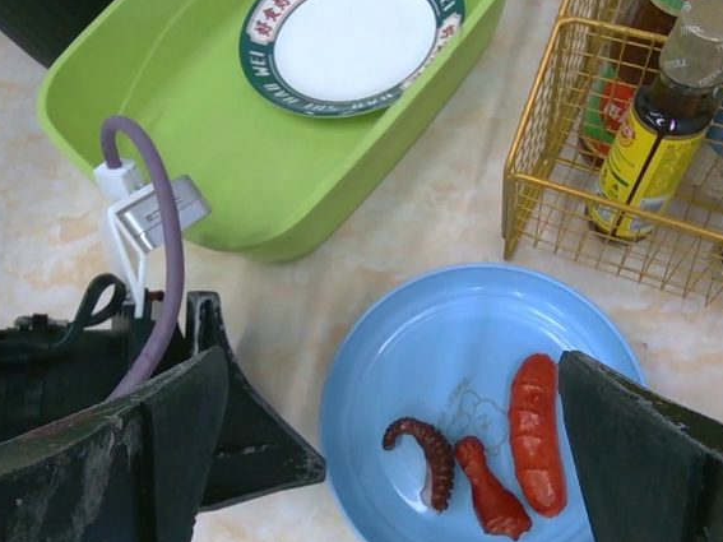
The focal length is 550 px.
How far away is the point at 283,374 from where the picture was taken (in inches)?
15.48

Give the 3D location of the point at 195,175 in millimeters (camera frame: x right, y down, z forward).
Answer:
(-139, -81, 483)

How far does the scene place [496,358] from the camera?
35.8cm

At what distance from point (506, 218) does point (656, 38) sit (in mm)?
121

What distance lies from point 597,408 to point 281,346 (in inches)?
12.18

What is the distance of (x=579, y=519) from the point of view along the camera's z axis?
29.9 centimetres

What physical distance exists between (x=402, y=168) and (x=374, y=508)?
0.25m

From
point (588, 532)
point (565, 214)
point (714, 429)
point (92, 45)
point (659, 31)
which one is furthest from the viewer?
point (92, 45)

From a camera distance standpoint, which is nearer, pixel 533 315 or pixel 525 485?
pixel 525 485

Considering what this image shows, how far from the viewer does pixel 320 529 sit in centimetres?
34.4

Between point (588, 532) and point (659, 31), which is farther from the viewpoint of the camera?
point (588, 532)

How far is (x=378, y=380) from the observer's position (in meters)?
0.37

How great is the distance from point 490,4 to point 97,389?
0.34 meters

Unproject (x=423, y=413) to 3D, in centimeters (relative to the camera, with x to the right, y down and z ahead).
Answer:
(4.1, 9.3, 35.5)

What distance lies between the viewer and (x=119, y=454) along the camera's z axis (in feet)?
0.31

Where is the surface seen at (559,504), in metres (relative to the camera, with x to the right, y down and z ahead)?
(0.110, 0.130, 0.294)

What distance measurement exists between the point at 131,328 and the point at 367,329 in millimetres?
156

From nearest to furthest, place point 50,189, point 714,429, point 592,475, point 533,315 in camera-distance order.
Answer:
1. point 714,429
2. point 592,475
3. point 533,315
4. point 50,189

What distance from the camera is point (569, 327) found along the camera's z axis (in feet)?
1.14

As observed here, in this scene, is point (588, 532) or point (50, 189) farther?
point (50, 189)

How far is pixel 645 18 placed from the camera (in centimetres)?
25.9

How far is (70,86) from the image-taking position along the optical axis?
1.531 feet

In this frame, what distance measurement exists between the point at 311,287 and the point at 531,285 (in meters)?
0.16
